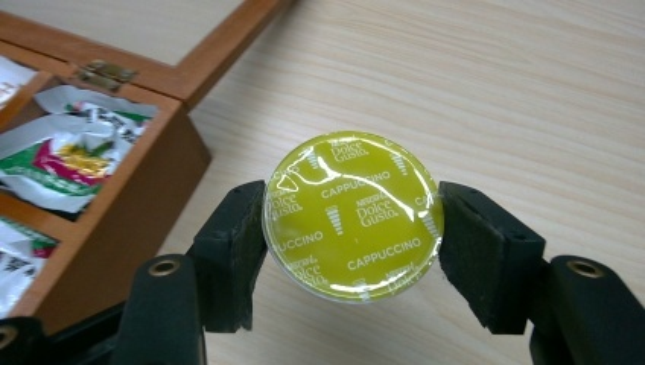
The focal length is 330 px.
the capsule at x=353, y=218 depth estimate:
8.0 cm
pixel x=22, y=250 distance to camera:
12.0 cm
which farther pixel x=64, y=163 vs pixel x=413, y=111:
Pixel x=413, y=111
